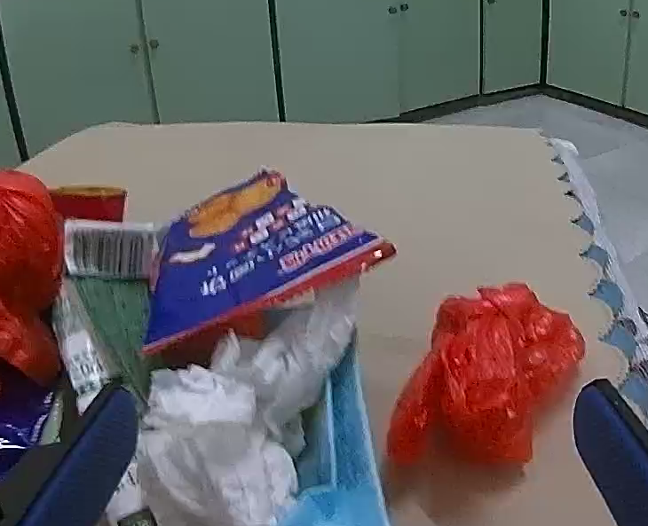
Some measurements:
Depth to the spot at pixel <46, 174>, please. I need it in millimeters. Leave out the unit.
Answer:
505
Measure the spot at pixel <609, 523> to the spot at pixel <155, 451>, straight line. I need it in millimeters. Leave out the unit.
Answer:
151
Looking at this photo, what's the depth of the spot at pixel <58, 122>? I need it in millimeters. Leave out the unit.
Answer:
1457
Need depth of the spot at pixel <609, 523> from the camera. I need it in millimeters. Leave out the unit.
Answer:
157
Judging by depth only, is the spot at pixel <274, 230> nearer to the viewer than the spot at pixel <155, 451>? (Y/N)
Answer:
N
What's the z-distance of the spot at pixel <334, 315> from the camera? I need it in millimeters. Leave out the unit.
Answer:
182
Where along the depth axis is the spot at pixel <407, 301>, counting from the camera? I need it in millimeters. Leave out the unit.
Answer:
280
